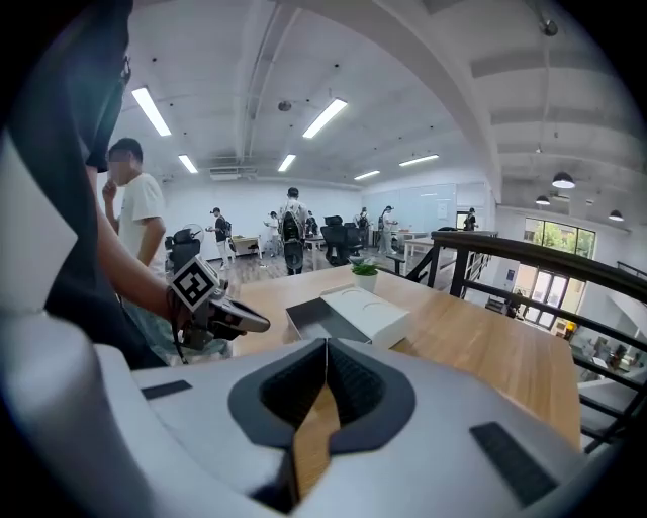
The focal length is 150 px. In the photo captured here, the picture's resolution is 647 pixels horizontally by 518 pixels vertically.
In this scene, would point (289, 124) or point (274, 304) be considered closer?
point (274, 304)

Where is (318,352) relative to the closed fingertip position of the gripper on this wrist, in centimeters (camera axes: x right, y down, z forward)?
(0.3, 0.7, -1.2)

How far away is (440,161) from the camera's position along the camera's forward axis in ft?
12.143

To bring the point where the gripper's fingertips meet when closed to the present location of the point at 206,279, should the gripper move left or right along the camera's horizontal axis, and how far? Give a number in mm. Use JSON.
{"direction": "left", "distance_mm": 184}

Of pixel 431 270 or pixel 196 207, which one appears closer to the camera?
pixel 431 270

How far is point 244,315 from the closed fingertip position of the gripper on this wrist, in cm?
20.7

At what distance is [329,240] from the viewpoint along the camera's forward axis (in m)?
2.628

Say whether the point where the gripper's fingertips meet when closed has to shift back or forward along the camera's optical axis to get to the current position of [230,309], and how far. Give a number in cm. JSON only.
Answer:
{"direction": "forward", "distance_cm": 13.7}

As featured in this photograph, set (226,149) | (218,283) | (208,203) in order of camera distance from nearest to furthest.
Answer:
1. (218,283)
2. (226,149)
3. (208,203)

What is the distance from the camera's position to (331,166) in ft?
17.909

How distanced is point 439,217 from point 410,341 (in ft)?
16.849

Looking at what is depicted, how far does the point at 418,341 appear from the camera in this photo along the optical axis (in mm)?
356

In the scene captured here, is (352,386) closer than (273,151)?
Yes

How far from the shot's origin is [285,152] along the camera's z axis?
13.586ft

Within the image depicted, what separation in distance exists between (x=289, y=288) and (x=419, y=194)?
5.491 metres

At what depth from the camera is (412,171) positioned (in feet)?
14.663

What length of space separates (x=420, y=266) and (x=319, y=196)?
5.501m

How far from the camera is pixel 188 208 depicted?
3.957 metres

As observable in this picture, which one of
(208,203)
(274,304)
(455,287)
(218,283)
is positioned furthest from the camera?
(208,203)

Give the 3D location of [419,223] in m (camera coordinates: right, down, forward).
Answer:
(3.077, -1.308, 4.487)

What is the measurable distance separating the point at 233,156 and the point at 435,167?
21.325 feet

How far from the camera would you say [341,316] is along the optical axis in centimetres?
39.6

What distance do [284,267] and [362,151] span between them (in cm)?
457.2

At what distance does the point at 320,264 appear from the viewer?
3653 mm

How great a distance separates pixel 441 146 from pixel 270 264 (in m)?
6.310

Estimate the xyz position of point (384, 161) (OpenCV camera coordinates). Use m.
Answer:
(2.261, -3.880, 4.999)

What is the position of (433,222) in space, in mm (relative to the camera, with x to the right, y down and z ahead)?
(3371, -1277, 4124)
